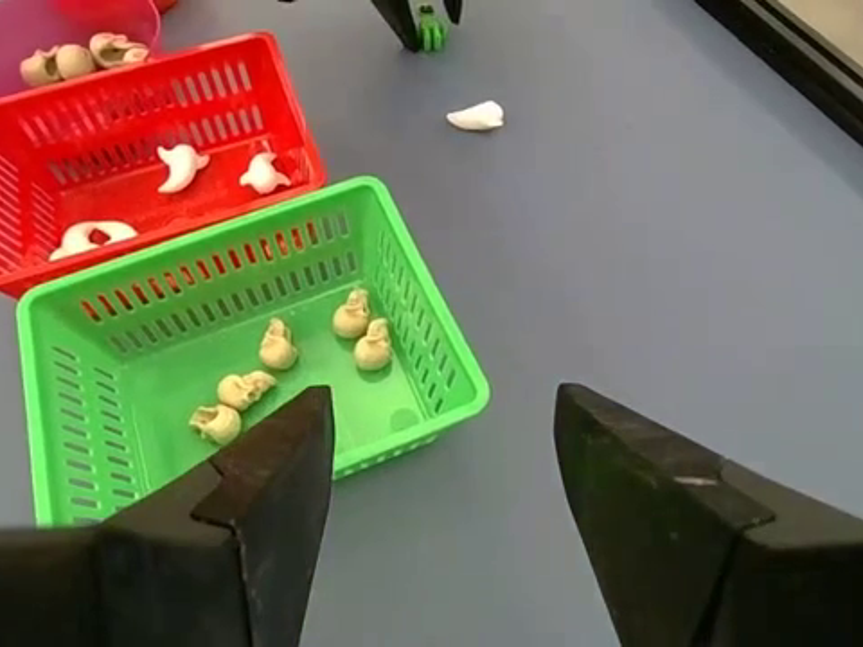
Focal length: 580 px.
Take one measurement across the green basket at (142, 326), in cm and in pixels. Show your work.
Physical span ≈ 15.0 cm
Opposite edges: (30, 434), (440, 296)
Apparent span = sqrt((440 - 30)^2 + (434 - 296)^2) = 433 px
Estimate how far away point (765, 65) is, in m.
0.343
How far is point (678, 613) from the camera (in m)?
0.069
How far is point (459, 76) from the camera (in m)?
0.353
